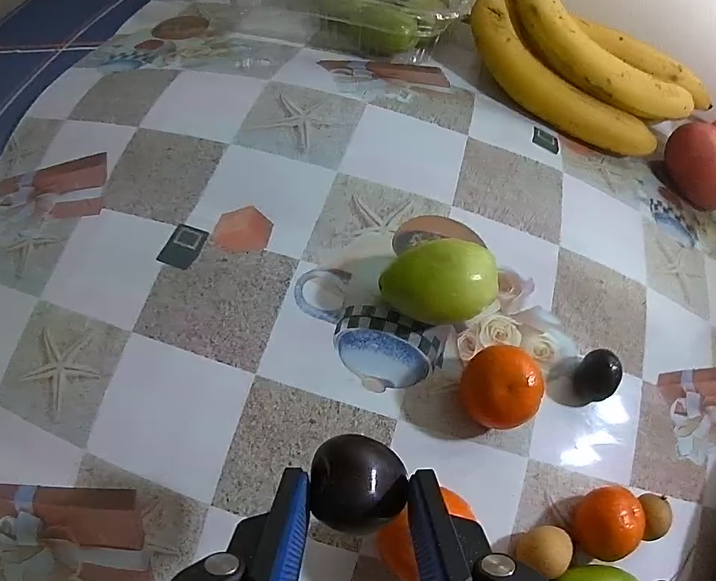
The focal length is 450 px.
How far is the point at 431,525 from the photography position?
0.279ft

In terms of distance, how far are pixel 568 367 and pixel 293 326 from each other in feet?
0.468

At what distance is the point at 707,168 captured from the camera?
0.257 meters

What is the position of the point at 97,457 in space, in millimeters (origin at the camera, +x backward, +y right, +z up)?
(-168, -121, -72)

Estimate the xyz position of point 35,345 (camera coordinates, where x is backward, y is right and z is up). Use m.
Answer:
(-0.188, -0.169, -0.022)

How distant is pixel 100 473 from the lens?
6.50 inches

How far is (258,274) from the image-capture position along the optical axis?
0.217 meters

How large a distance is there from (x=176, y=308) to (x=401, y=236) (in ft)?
0.397

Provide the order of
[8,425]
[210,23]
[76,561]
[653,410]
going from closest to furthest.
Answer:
[76,561] < [8,425] < [653,410] < [210,23]

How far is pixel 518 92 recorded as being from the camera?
0.946 feet

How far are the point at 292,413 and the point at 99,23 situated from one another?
42.2cm

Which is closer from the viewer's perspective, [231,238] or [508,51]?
[231,238]

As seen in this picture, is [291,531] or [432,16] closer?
[291,531]

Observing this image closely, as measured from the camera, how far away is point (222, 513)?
0.542 feet

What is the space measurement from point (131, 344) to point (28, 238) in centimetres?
11.0

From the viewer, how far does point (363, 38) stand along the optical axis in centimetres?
30.2

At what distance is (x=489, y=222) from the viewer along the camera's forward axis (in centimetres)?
24.6

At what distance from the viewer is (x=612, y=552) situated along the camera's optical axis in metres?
0.149

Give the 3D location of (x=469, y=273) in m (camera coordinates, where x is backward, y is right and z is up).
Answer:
(-0.191, 0.049, 0.008)

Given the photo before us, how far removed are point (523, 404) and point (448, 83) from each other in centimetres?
24.3

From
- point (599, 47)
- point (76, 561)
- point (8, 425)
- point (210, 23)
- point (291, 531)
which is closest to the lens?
point (291, 531)

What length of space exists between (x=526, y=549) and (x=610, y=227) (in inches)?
8.12

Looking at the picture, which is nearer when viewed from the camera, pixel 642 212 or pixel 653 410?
pixel 653 410
